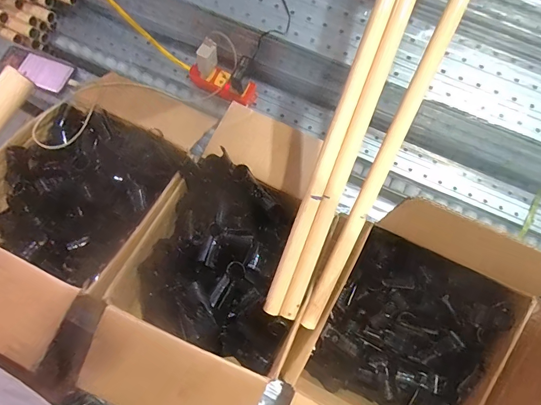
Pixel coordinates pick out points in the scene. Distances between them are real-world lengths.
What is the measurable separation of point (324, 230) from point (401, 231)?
0.119 m

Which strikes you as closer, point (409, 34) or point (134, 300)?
point (134, 300)

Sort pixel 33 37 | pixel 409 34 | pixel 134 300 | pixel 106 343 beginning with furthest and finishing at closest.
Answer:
pixel 33 37 → pixel 409 34 → pixel 134 300 → pixel 106 343

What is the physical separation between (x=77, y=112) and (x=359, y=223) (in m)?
0.557

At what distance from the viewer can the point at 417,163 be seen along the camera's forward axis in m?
0.853

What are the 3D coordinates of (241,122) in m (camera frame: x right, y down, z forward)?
(-0.057, -0.158, 0.729)

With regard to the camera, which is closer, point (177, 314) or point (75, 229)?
point (177, 314)

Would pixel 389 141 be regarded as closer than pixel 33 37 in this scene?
Yes

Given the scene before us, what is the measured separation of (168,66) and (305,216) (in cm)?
56.6

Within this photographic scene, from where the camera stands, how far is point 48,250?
658 mm

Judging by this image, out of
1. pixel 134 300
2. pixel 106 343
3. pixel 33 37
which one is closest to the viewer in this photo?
pixel 106 343

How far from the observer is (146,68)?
92.6 centimetres

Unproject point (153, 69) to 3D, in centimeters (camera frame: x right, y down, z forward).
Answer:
(-28.9, -32.9, 91.8)

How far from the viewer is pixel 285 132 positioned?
0.732m

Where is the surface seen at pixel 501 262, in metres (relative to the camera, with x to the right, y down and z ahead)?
(0.323, 0.084, 0.522)

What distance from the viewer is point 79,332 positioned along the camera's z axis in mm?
739

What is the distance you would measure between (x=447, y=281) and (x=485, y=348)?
0.402 feet

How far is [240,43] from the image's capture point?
856 millimetres

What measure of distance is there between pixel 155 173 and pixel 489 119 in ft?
2.084

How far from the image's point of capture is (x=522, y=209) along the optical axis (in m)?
0.819

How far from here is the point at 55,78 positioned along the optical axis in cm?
78.6

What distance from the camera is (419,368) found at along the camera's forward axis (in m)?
0.639

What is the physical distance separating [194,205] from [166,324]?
0.207 metres
